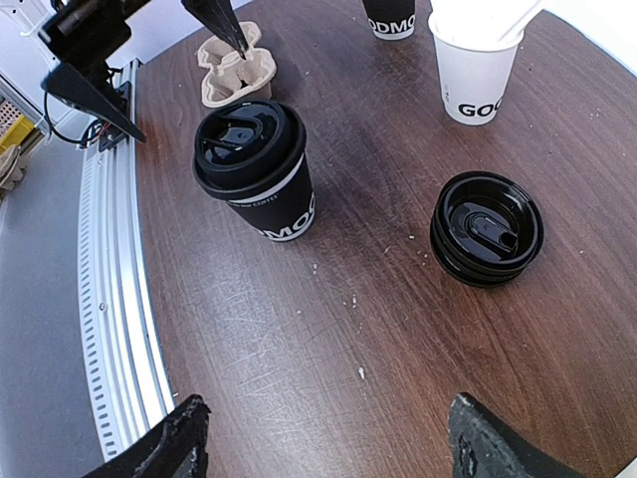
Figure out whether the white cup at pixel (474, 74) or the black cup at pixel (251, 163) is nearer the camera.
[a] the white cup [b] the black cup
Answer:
b
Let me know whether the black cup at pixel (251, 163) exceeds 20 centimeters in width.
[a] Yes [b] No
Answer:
b
